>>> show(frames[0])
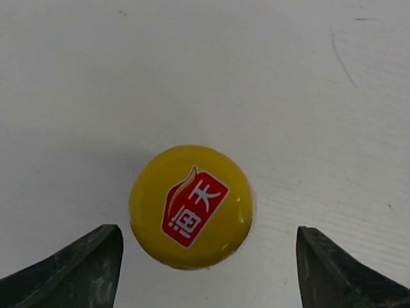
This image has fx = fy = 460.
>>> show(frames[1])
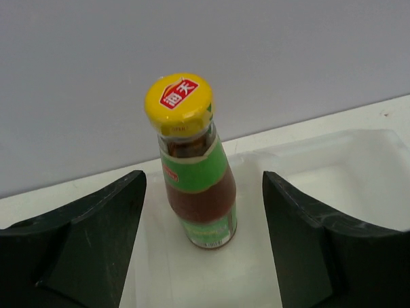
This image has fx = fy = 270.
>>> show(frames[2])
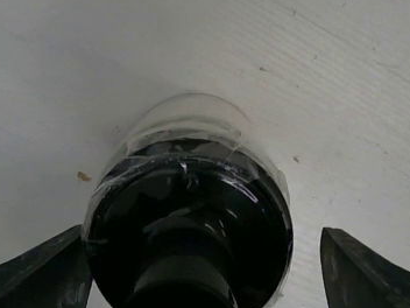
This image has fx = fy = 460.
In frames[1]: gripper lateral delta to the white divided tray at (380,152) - 16cm to the right
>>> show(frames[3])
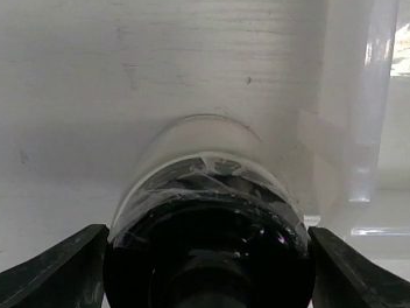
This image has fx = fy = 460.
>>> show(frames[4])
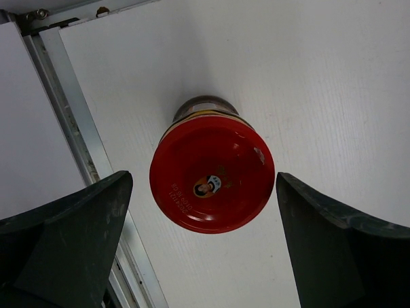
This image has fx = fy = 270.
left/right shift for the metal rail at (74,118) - 14cm to the left
